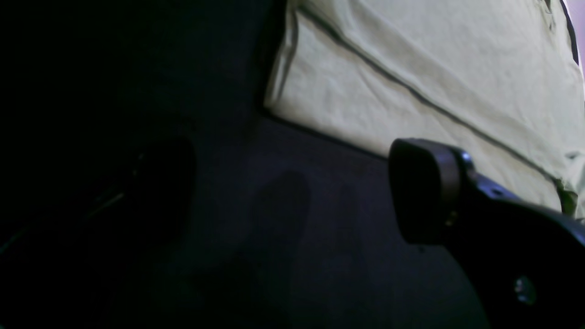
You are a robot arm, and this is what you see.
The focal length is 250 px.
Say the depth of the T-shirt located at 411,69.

212 mm

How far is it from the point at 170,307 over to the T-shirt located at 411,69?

238 mm

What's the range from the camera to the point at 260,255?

136 mm

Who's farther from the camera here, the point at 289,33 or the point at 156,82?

the point at 289,33

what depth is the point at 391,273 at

175 mm

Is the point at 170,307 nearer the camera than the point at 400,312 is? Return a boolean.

true

